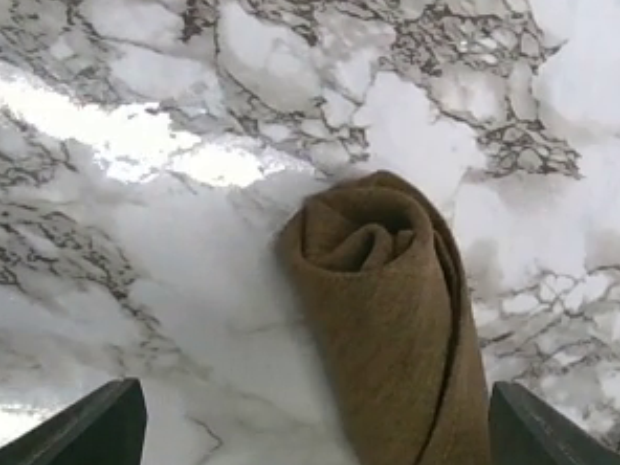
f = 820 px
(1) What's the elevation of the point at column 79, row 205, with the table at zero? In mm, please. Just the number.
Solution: 0
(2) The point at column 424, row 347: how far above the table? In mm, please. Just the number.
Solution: 37
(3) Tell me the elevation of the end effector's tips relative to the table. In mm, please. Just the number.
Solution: 95
